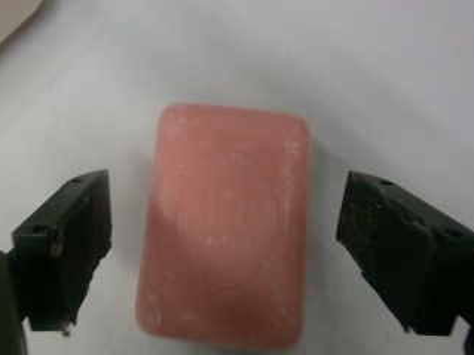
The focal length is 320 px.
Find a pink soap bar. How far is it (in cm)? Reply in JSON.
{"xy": [220, 296], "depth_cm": 9.8}
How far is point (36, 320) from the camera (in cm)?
6.8
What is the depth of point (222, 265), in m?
0.099
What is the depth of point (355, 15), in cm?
14.7
